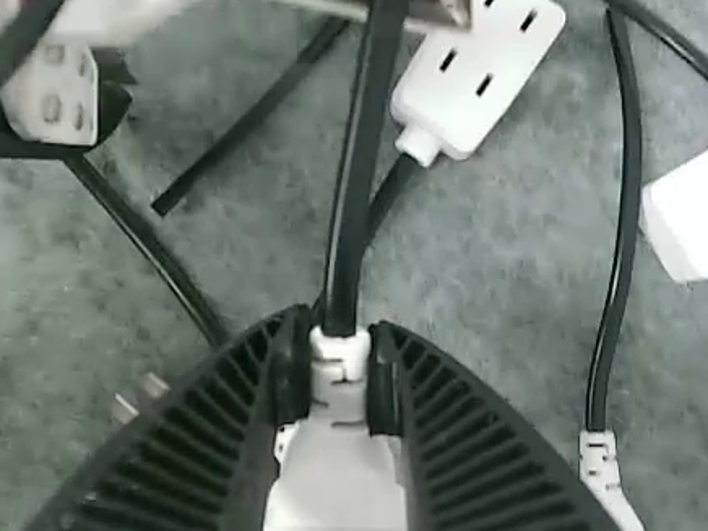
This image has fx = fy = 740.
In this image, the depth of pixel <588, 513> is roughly 87 mm.
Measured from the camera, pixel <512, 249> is 219 mm away.
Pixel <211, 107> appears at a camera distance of 221 mm.
